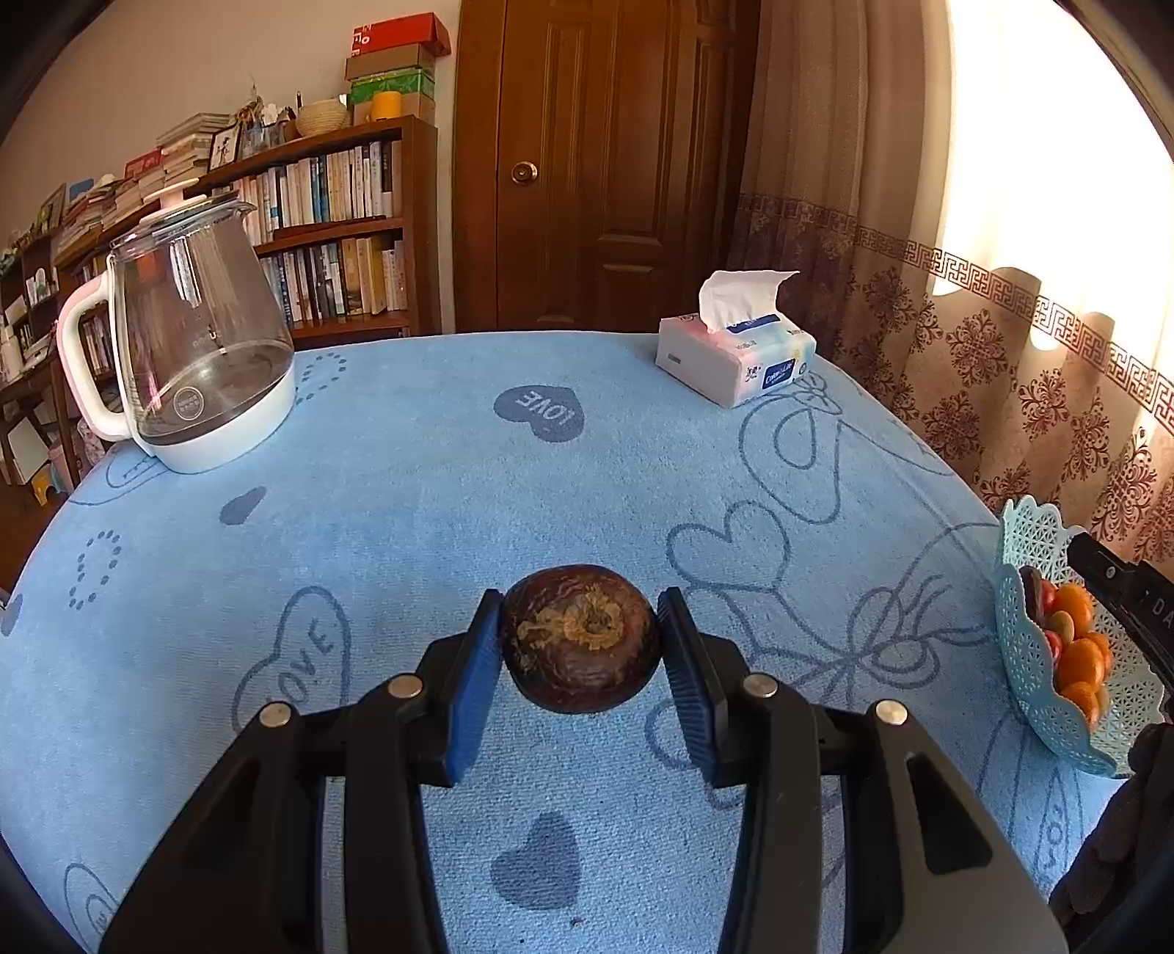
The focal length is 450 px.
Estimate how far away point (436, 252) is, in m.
1.117
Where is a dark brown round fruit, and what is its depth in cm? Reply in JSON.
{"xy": [580, 637], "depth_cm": 10.2}
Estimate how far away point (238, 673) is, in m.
0.143
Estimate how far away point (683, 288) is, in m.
1.249
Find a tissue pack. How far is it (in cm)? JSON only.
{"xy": [731, 365], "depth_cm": 32.4}
